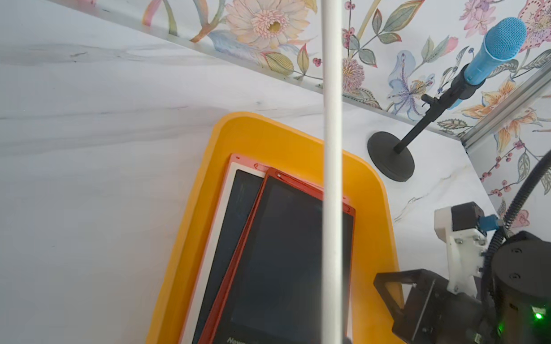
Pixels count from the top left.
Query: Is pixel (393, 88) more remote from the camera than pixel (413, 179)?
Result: Yep.
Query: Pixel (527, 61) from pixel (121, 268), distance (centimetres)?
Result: Approximately 86.7 centimeters.
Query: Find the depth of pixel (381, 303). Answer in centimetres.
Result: Approximately 33.2 centimeters.
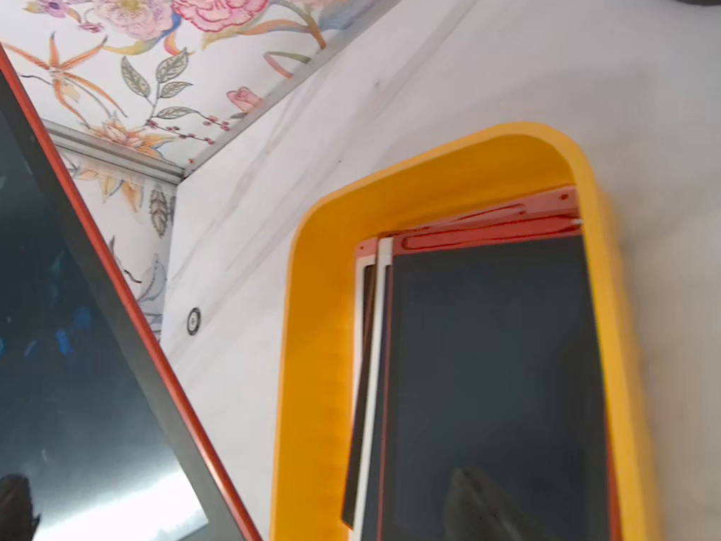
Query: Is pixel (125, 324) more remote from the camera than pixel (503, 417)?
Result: Nope.
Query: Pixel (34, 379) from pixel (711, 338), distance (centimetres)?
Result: Approximately 32.3 centimeters.
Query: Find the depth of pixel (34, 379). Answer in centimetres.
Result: Approximately 15.6 centimeters.
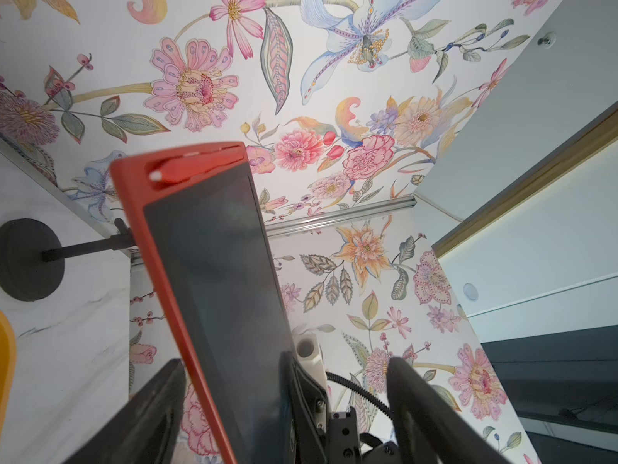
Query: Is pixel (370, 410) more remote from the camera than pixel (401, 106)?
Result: Yep.
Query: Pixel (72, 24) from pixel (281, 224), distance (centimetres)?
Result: Approximately 63.9 centimeters.
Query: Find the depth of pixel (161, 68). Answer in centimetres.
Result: Approximately 35.4 centimeters.
